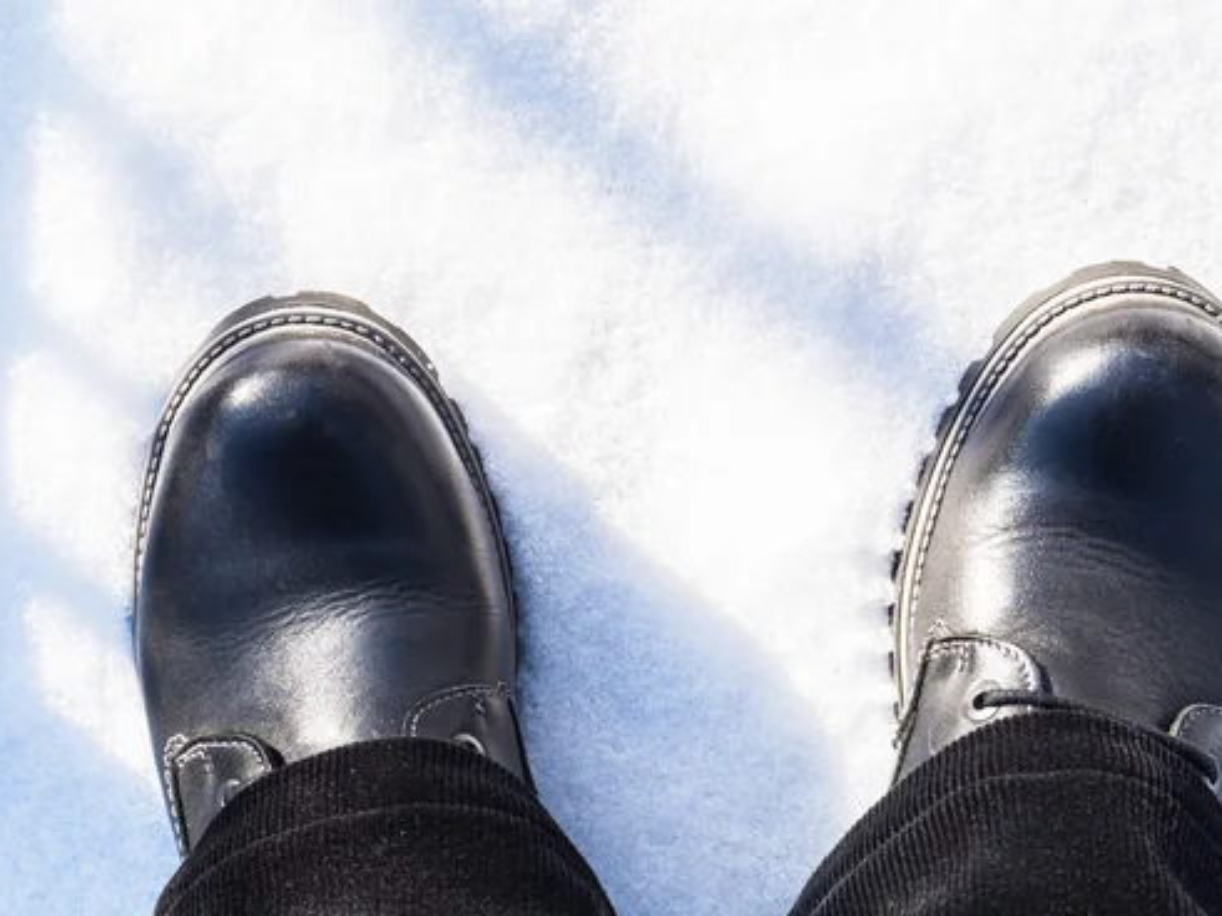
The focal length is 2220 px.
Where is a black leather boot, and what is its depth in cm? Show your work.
Location: (1103, 528)
Endpoints: (1078, 708), (1143, 270)
Apparent size = sqrt((1143 - 1078)^2 + (708 - 270)^2) = 443 px
True size: about 12.5 cm
Distance from the camera = focal length * true size / apparent size = 2220 * 12.5 / 443 = 62.6 cm
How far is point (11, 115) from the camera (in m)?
0.671
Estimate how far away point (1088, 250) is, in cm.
65.5
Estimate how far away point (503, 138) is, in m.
0.661
